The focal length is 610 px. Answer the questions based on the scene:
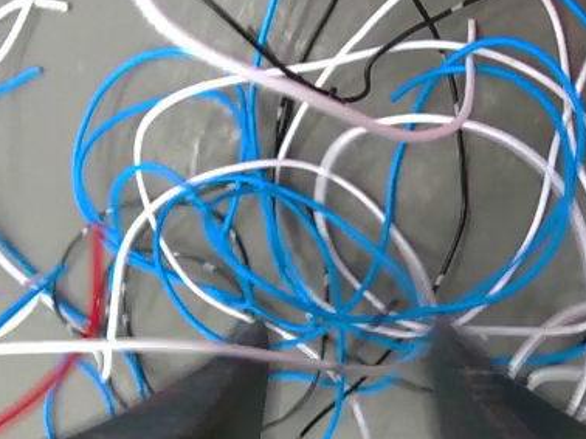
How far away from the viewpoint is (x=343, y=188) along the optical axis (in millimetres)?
180

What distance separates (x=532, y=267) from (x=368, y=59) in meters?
0.073

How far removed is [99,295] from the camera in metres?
0.224

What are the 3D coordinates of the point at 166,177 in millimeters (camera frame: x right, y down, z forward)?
(-40, -13, 205)

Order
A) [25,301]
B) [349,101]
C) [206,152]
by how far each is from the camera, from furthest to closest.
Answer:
1. [25,301]
2. [206,152]
3. [349,101]

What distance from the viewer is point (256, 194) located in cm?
19.1

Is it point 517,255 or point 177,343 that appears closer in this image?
point 517,255

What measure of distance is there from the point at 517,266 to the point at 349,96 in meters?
0.067

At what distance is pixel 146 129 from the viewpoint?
0.678 ft

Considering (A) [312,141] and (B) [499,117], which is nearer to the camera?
(B) [499,117]

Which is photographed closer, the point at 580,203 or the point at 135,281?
the point at 580,203

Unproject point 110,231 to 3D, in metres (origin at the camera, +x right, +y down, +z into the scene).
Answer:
(-0.062, 0.005, 0.216)

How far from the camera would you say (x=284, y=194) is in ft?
0.606

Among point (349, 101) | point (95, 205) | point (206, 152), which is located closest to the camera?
point (349, 101)

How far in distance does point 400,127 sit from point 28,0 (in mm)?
137

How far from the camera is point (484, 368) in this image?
103mm

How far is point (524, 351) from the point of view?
162 millimetres

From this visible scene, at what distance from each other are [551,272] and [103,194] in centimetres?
14.9

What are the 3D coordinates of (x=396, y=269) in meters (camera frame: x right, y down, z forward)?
(0.030, 0.015, 0.176)

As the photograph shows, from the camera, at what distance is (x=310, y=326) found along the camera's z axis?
0.188m

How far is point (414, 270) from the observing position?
0.570 feet

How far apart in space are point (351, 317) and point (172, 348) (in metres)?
0.067

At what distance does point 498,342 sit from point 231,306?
0.275ft
